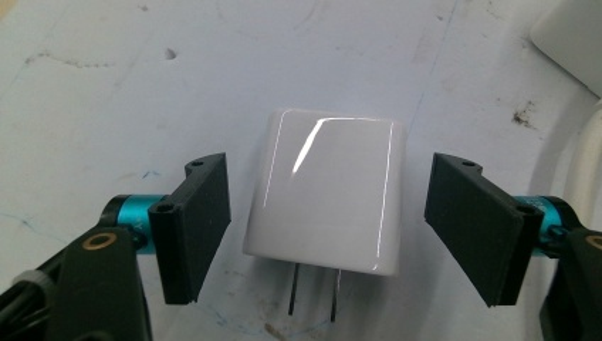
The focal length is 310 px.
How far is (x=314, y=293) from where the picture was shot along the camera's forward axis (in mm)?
111

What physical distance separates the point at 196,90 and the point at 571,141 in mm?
158

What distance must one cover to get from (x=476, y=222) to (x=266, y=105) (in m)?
0.092

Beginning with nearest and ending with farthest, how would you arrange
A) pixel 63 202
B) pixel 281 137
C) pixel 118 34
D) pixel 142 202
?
pixel 142 202 < pixel 281 137 < pixel 63 202 < pixel 118 34

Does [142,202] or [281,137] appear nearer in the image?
[142,202]

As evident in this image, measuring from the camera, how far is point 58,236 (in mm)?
121

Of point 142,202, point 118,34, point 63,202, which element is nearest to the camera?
point 142,202

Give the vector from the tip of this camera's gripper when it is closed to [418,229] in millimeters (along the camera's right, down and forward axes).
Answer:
(34, 15, 2)

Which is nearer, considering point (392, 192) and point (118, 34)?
point (392, 192)

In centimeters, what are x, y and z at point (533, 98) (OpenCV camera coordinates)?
(9.7, -3.0, 12.8)

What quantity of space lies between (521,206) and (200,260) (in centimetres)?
7.3

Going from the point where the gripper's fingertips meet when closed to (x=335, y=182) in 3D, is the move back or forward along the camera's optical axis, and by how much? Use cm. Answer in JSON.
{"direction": "back", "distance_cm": 2.1}

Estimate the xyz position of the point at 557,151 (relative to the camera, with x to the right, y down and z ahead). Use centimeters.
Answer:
(10.2, -0.8, 12.1)

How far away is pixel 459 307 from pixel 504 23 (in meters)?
0.126

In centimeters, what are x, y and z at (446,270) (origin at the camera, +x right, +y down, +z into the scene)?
(5.2, 3.6, 11.1)

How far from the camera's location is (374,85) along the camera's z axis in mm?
134

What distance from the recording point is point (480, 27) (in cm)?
14.0

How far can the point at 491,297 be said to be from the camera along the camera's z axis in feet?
0.229

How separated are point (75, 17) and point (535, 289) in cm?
23.0

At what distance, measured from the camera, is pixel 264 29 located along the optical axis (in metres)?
0.145

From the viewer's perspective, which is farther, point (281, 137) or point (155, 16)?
point (155, 16)

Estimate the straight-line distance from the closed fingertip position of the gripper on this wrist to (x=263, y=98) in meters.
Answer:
0.051

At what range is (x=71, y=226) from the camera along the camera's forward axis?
0.400 ft

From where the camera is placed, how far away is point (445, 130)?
126 millimetres

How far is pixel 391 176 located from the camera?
93 mm

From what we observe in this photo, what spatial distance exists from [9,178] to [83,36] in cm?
7.4

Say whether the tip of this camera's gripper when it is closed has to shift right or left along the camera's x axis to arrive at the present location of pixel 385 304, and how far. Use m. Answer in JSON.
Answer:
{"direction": "right", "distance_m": 0.020}
